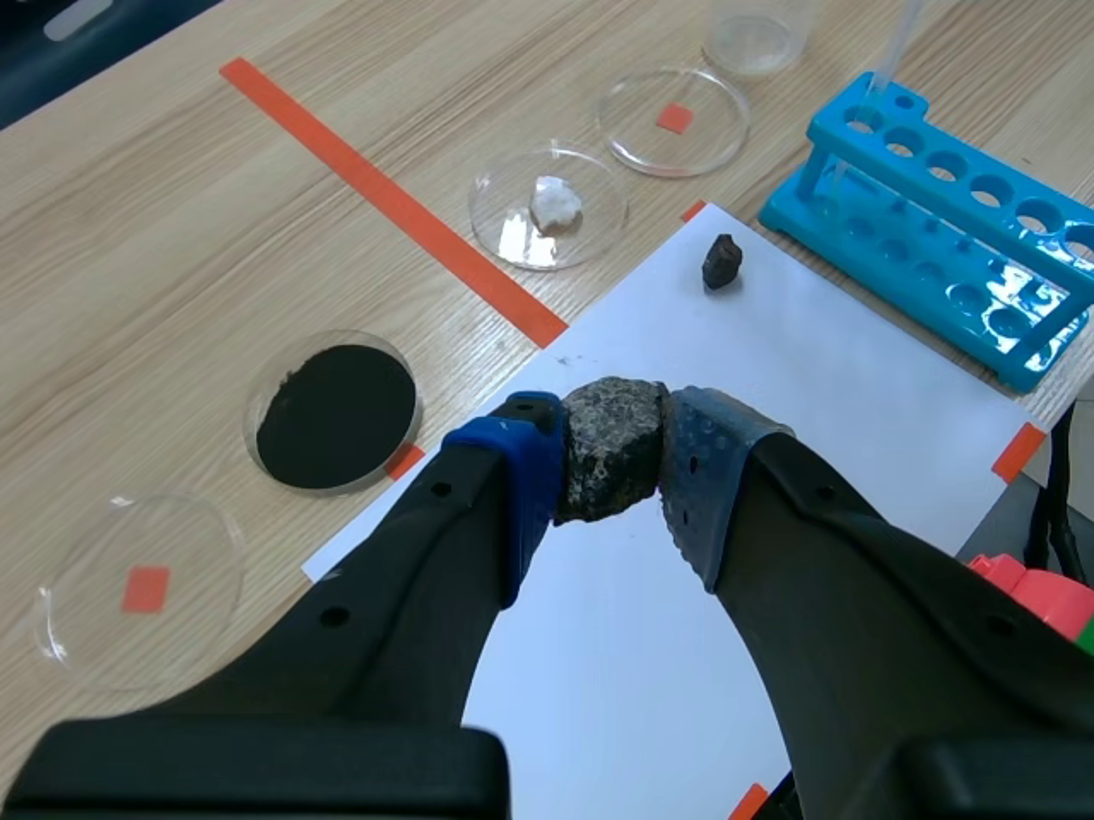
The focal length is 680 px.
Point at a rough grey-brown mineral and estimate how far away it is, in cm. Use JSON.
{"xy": [611, 445], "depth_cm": 13.6}
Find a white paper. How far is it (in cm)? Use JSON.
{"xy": [872, 410], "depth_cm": 32.4}
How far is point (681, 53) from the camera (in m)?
0.44
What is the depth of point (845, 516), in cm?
9.4
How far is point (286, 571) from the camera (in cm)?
30.4
